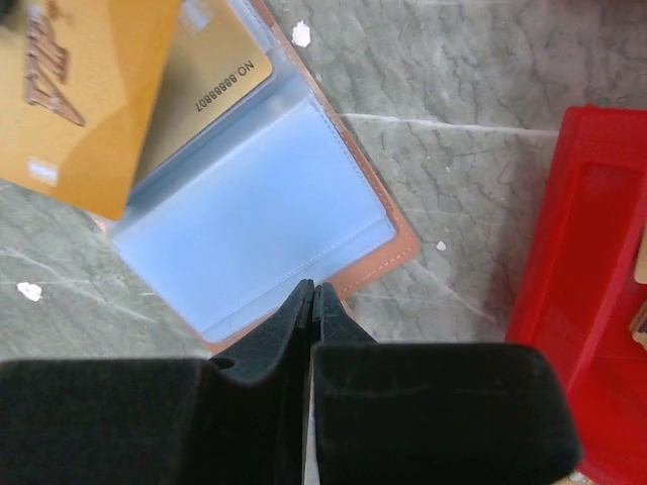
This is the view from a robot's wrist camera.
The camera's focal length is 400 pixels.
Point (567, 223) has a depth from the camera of 0.127m.
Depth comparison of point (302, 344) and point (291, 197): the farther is point (291, 197).
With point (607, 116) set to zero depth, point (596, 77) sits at 0.029m.
